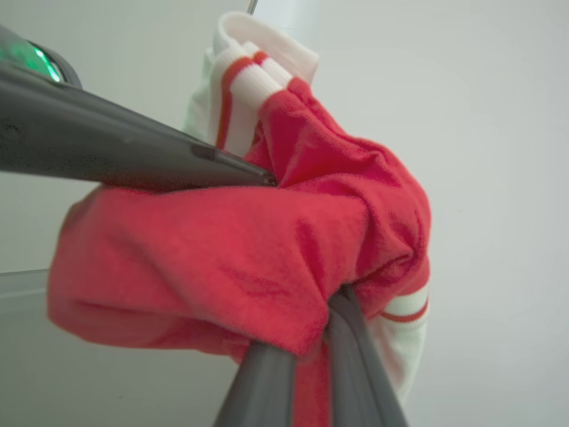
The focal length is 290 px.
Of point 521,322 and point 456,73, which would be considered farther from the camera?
point 456,73

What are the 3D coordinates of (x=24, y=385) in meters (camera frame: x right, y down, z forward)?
(-0.525, 0.345, 0.580)

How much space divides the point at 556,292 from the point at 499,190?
19.6 centimetres

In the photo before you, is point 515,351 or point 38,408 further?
point 38,408

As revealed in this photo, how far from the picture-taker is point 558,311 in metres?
0.407

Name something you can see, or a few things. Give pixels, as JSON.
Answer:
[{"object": "red garment", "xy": [207, 249]}]

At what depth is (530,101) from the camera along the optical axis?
45.6cm

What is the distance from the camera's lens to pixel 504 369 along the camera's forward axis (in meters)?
0.455

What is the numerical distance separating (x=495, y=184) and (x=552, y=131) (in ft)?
0.390

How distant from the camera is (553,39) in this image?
43.5cm

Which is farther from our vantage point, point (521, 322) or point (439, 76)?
point (439, 76)

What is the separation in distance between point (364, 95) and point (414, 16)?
0.185 meters

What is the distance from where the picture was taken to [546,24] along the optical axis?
0.442 metres

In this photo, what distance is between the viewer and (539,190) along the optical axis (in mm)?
439

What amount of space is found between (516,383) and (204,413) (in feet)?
2.107

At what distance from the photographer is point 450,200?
543 millimetres

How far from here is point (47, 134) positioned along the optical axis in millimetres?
69

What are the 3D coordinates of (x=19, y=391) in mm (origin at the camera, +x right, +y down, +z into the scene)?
(-525, 350, 567)
